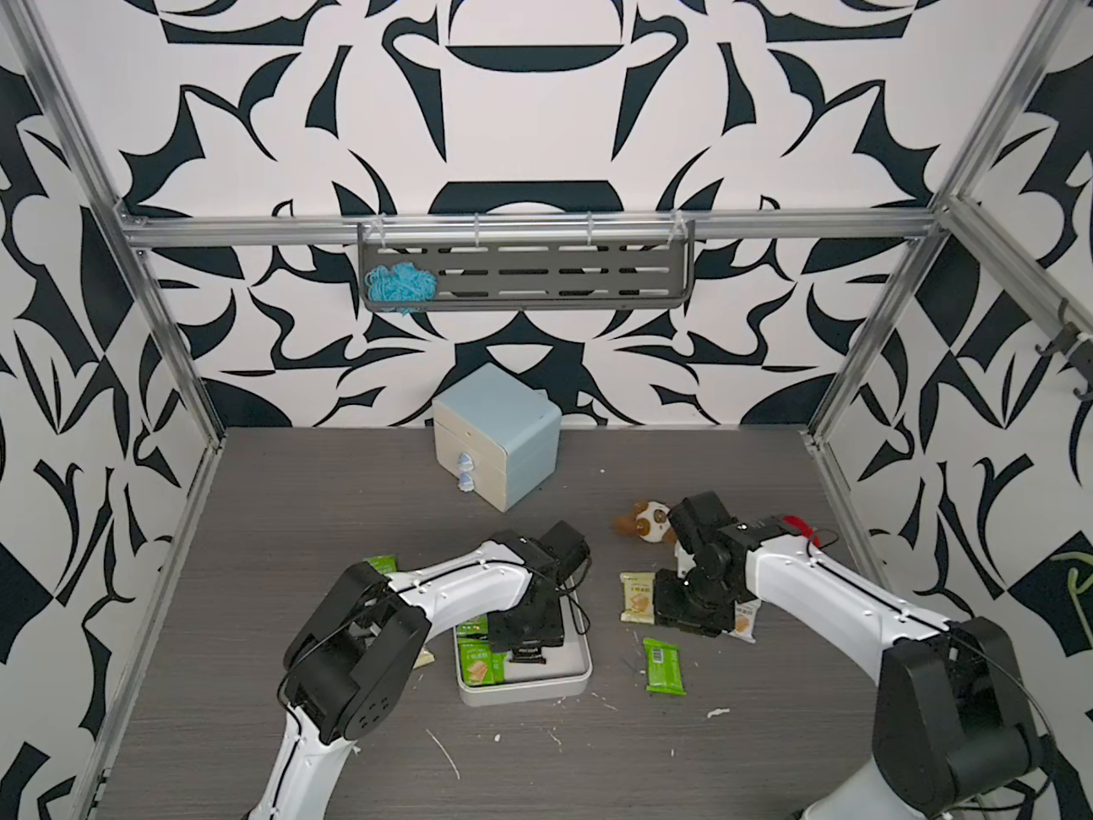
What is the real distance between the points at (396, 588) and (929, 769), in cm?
42.3
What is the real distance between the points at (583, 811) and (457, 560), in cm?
40.1
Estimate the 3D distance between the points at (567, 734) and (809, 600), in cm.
41.5
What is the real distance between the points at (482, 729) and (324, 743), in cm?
37.1
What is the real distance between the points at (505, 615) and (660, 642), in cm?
27.5
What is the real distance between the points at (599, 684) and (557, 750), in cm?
11.1
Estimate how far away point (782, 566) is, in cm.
60.4
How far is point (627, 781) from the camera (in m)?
0.829
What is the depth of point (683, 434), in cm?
123.3
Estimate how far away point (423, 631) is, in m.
0.536
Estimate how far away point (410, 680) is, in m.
0.552
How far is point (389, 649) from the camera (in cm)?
52.3
